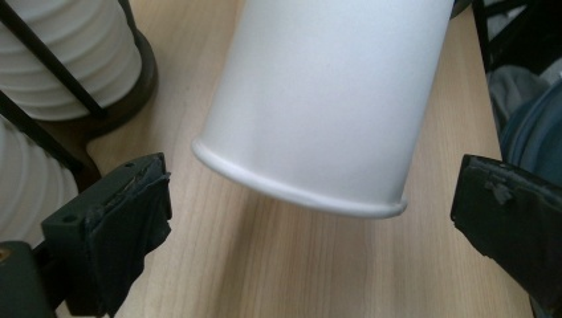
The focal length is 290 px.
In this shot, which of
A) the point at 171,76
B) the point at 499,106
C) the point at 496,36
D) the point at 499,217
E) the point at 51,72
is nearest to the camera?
the point at 499,217

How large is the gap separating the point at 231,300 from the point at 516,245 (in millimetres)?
142

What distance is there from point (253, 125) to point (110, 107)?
15.4 centimetres

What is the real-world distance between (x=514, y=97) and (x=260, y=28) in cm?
30.2

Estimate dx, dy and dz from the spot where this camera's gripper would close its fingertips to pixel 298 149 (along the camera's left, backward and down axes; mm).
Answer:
(5, 38, -5)

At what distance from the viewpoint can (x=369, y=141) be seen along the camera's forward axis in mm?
76

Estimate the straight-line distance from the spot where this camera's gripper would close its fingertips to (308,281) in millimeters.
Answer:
96

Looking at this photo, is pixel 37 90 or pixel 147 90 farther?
pixel 147 90

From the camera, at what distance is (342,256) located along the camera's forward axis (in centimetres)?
18.3

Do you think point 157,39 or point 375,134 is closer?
point 375,134

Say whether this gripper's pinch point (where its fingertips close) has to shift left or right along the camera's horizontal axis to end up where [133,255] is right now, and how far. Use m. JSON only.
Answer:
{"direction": "left", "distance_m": 0.045}

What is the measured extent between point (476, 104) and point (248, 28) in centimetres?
25.5

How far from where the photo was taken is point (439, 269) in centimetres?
18.9

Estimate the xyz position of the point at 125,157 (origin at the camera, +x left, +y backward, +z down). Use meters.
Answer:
(0.103, -0.189, -0.001)

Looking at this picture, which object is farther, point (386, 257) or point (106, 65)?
point (386, 257)

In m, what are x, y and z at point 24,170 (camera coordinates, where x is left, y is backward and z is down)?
(0.109, -0.121, 0.005)

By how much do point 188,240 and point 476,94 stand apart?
269mm

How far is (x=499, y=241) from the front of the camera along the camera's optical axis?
7.0cm

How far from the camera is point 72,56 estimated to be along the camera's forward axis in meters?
0.146

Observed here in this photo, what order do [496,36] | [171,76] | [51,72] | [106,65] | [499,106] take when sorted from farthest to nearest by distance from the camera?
[496,36] → [499,106] → [171,76] → [106,65] → [51,72]

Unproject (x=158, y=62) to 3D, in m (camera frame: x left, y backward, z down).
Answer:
(0.095, -0.222, -0.075)

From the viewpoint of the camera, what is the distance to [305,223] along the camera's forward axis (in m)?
0.188

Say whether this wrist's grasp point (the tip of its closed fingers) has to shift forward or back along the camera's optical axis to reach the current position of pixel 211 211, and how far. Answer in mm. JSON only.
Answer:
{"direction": "forward", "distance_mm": 71}

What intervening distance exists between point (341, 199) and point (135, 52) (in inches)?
7.25

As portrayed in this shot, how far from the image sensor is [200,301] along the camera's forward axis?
162mm

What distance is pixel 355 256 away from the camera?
184 mm

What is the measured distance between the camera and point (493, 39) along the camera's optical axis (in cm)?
32.1
